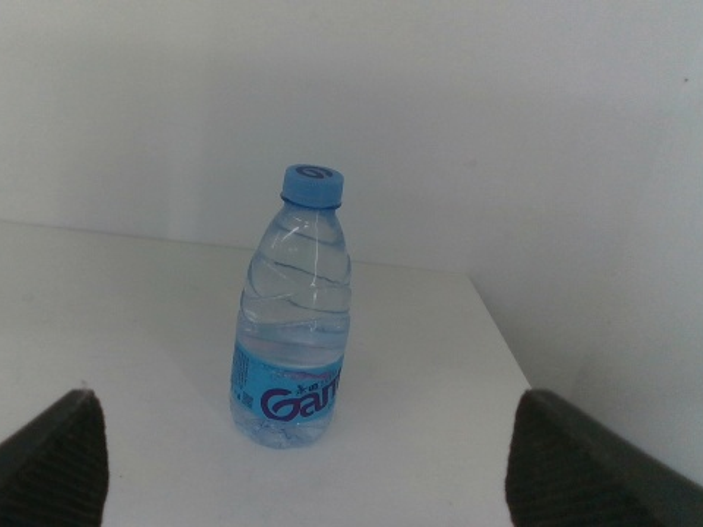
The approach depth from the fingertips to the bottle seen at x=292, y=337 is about 223 mm.
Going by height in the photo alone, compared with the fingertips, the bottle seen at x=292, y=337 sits higher.
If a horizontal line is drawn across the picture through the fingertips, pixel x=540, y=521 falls below it.
